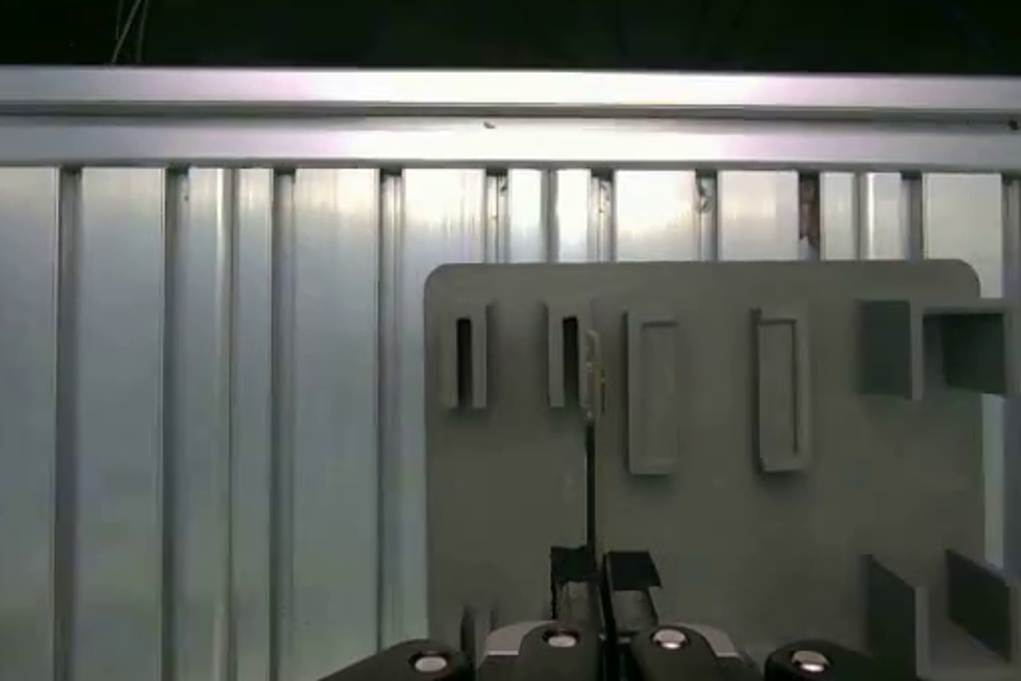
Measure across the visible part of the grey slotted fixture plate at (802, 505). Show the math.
True size ≈ 20.6 cm
Opposite edges: (429, 476), (982, 472)
Size in pixels = √((982 - 429)² + (476 - 472)²) = 553 px
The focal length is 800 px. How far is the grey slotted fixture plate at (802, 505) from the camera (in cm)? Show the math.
Depth = focal length × true size / size in pixels = 800 × 20.6 / 553 = 29.8 cm
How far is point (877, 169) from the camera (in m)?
0.306
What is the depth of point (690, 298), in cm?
29.3
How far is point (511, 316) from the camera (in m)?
0.291
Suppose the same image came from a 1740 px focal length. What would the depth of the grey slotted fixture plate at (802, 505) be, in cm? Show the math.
Depth = focal length × true size / size in pixels = 1740 × 20.6 / 553 = 64.8 cm
